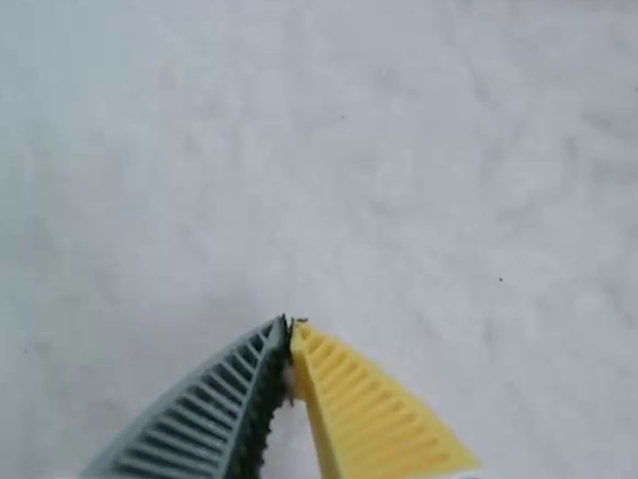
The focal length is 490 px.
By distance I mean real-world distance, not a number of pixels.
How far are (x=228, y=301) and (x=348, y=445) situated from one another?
75 millimetres

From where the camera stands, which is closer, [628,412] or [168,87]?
[628,412]

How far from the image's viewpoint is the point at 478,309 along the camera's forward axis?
0.484 feet

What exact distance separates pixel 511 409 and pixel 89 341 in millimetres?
129

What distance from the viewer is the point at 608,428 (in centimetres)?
13.6

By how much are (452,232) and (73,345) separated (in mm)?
124

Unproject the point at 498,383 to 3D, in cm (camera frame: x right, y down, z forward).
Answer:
(5.1, 4.1, 14.2)

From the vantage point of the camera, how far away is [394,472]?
8.4 centimetres

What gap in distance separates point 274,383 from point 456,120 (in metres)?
0.103

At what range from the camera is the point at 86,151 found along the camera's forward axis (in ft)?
0.572

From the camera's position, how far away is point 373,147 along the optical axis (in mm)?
164

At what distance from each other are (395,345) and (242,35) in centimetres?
12.1

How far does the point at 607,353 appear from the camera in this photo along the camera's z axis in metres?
0.141

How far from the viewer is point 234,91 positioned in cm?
17.5

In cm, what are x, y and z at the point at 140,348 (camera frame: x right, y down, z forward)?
(-5.6, 3.4, 15.4)

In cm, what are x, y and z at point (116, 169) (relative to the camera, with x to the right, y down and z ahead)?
(-7.0, -2.4, 17.1)

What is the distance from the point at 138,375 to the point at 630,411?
0.143 meters

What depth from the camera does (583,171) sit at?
0.156 m

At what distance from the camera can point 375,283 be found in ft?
0.499
